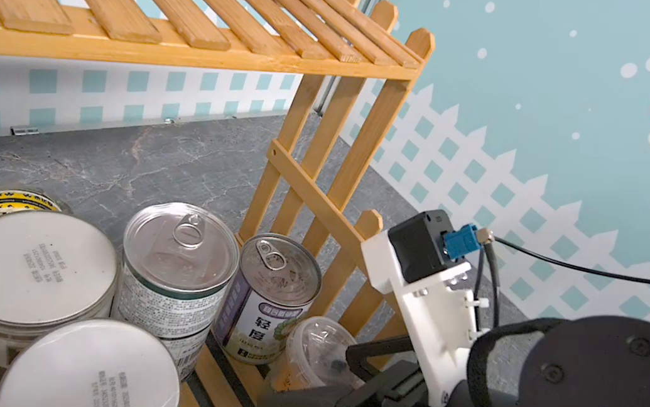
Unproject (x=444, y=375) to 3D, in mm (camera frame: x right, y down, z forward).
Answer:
(63, 85, 223)

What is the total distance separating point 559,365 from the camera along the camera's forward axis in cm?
15.0

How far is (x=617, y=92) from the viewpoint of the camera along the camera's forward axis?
2.017 ft

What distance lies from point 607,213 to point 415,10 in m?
0.445

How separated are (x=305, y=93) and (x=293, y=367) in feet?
0.716

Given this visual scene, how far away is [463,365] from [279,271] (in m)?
0.170

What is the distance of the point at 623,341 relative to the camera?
146 millimetres

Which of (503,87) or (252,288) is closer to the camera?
(252,288)

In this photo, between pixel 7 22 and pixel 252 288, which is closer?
pixel 7 22

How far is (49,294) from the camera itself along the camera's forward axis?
0.228 m

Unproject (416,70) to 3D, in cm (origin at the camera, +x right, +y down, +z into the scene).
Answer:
(6.2, -8.5, 29.6)

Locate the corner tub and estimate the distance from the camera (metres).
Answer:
(316,349), 0.325 metres

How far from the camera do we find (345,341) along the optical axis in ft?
1.121

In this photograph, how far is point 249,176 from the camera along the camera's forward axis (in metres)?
0.608

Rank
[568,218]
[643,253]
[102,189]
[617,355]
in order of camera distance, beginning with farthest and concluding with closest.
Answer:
[568,218], [643,253], [102,189], [617,355]

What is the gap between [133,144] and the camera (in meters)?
0.545

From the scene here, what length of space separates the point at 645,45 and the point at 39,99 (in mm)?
782

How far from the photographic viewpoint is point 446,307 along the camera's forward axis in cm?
23.0
